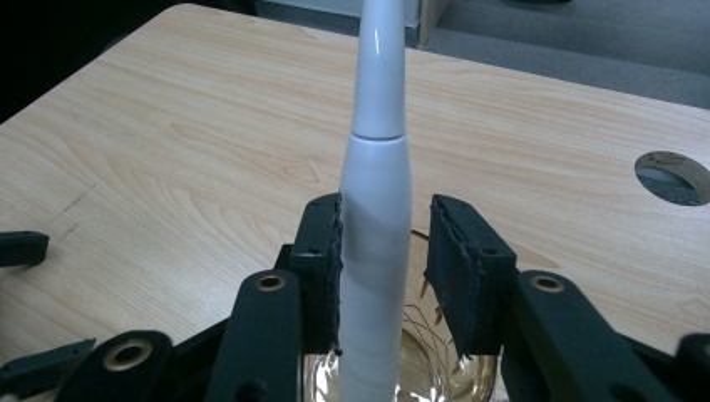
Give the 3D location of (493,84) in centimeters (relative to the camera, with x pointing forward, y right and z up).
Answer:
(32.6, 12.5, 10.4)

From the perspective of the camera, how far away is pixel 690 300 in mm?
207

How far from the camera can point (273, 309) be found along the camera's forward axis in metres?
0.062

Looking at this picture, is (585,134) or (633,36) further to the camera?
(633,36)

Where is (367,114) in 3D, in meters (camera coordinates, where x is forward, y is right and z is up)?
(0.085, 0.003, 0.020)

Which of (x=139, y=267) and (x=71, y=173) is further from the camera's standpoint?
(x=71, y=173)

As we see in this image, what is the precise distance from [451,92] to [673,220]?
0.609 ft

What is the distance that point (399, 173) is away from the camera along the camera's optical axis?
0.289 feet

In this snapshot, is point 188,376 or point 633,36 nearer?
point 188,376

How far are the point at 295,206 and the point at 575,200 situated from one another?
196mm

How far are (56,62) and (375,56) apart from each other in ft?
4.349

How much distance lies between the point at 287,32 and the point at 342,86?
11.7 centimetres

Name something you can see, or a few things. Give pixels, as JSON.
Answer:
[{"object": "clear amber-tinted glass cup", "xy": [427, 371]}]

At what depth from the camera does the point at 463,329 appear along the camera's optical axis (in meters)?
0.078

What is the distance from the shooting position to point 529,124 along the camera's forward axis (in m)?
0.294

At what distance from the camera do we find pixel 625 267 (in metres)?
0.221

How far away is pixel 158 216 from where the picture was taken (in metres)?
0.269

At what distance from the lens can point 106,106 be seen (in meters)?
0.347
